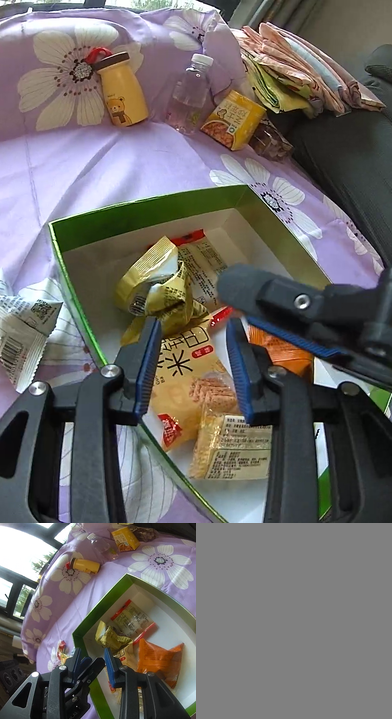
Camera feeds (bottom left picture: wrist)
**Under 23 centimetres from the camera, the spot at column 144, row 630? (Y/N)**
Y

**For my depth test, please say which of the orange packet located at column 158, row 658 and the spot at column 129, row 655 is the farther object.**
I think the spot at column 129, row 655.

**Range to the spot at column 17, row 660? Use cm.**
Its depth is about 92.8 centimetres.

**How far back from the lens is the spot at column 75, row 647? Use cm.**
Maybe 20.1 centimetres.

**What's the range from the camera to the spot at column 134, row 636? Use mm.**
182 millimetres.

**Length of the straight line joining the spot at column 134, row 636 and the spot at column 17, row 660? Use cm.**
Roughly 160.6 centimetres in a straight line.

